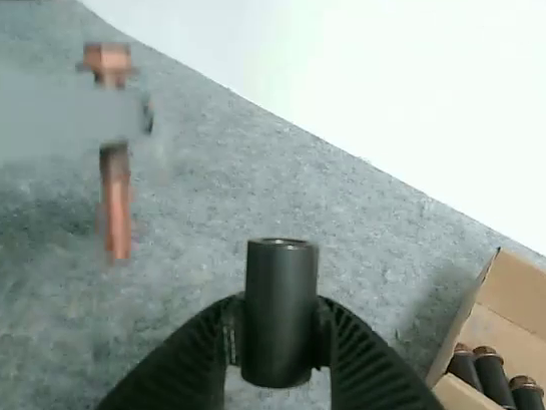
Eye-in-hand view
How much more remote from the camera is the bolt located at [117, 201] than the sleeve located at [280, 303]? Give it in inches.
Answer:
2.0
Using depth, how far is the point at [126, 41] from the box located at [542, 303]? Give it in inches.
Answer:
21.9
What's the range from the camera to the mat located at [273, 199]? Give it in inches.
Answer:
15.2
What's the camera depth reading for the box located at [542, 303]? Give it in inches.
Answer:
12.0
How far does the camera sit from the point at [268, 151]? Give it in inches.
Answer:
17.9
